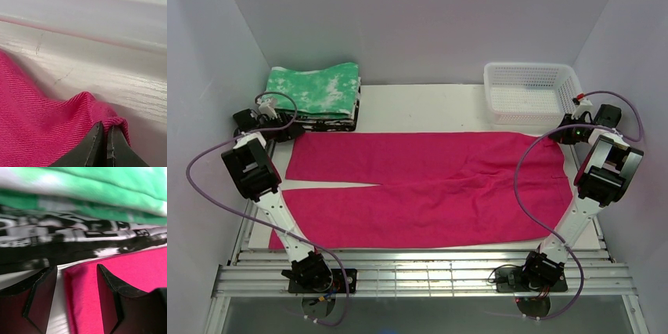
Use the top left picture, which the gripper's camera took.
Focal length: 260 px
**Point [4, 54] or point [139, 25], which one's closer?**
Point [139, 25], it seems.

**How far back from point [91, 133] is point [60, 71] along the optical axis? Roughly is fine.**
Around 8 centimetres deeper.

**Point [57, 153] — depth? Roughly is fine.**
19 centimetres or so.

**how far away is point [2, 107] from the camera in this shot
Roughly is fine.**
Roughly 22 centimetres.

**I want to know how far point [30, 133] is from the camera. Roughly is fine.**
20 centimetres.

